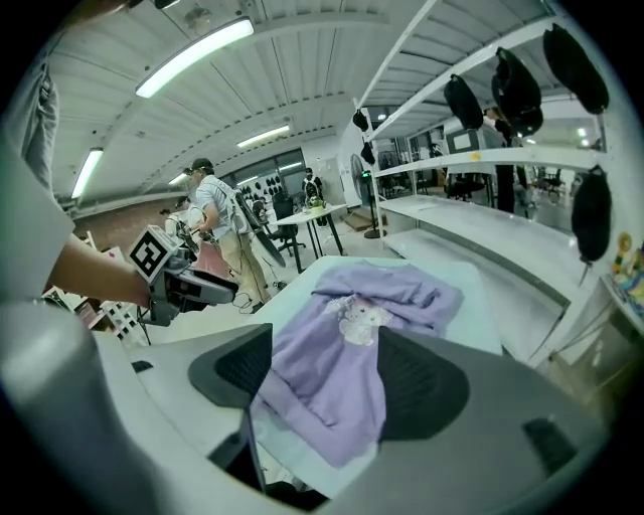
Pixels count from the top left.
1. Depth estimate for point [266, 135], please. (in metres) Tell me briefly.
I'd estimate 2.66 metres.
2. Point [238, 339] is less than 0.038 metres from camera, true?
Nope
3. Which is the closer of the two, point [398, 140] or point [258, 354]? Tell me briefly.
point [258, 354]
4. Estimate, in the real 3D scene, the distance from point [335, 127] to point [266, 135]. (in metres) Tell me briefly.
2.39 metres or so.
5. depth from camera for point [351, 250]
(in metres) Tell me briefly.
2.28 metres or so.
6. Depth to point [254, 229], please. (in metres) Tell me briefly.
1.27 metres.
